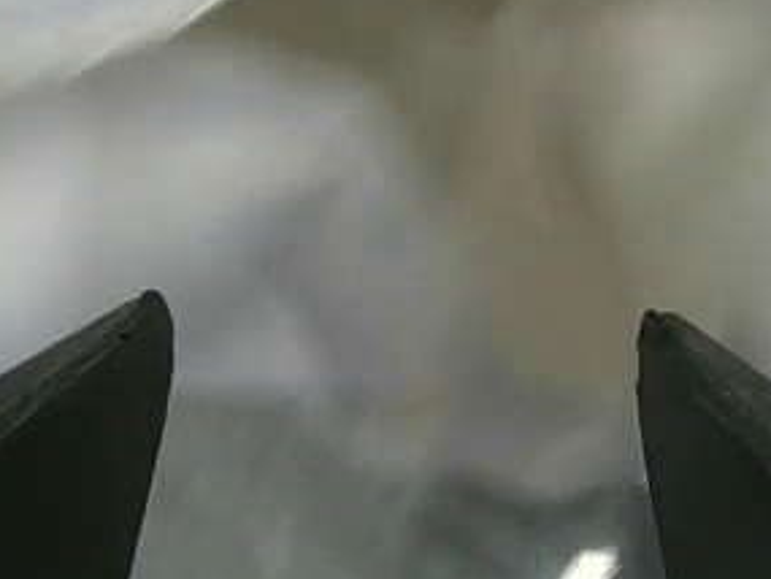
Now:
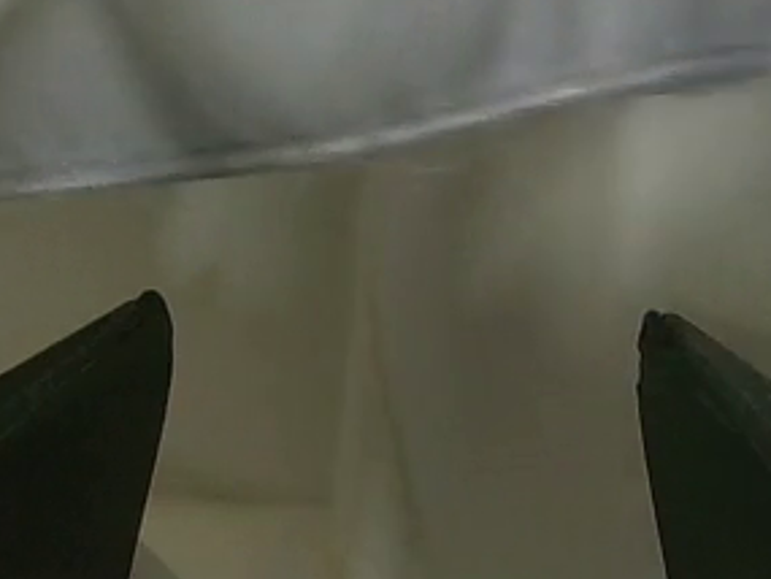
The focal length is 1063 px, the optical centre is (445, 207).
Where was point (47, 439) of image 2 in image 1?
on the gripper
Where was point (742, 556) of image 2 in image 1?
on the gripper
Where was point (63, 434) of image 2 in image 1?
on the gripper
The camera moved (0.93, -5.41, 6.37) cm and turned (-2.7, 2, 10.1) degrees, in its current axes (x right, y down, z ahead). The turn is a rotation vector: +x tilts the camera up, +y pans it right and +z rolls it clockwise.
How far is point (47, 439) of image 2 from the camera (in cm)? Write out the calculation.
Match in image 1: it moves with the camera, so can't triangulate
Estimated depth ~ 10.5 cm
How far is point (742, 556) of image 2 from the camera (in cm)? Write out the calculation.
Match in image 1: it moves with the camera, so can't triangulate
Estimated depth ~ 9.9 cm
